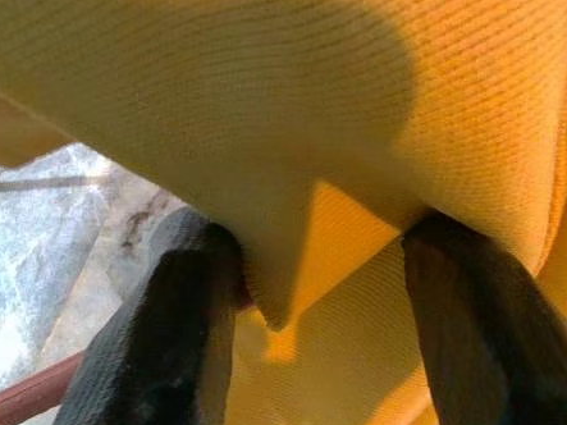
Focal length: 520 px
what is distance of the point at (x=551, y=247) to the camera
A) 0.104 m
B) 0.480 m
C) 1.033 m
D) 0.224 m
A)
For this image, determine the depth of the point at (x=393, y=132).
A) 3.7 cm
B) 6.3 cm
B)
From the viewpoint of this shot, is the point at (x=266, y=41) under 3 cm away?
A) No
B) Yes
A)
